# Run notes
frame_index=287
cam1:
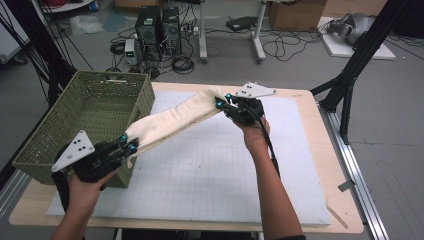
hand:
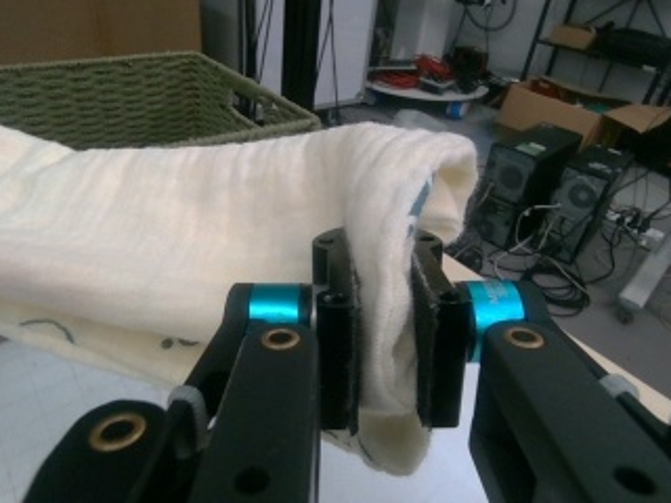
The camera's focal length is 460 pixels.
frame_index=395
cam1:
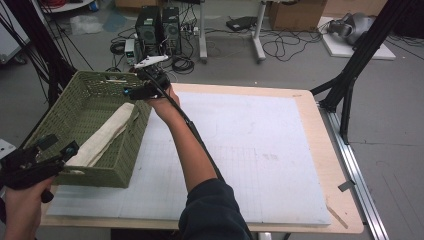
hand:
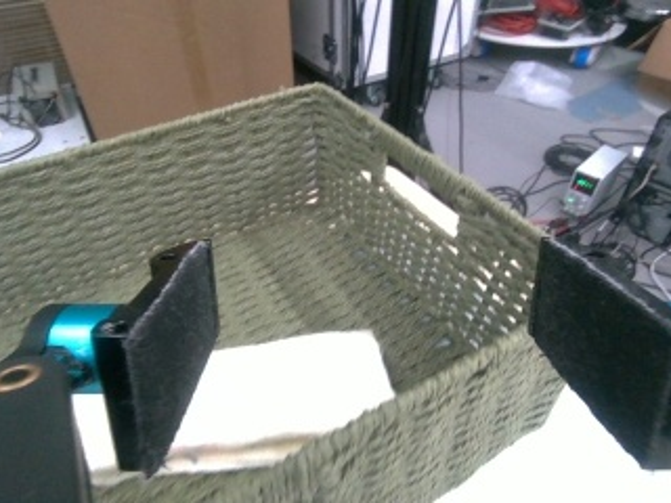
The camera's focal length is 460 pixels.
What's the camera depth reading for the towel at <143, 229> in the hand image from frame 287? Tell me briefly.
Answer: Depth: 0.14 metres.
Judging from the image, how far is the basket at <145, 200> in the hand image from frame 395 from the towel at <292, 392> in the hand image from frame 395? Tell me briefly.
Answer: ~0.18 metres
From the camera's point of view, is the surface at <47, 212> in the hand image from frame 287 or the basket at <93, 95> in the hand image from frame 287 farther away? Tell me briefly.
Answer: The basket at <93, 95> in the hand image from frame 287 is deeper.
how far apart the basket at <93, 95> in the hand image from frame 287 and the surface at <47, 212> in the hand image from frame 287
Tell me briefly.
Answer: It's about 0.44 metres.
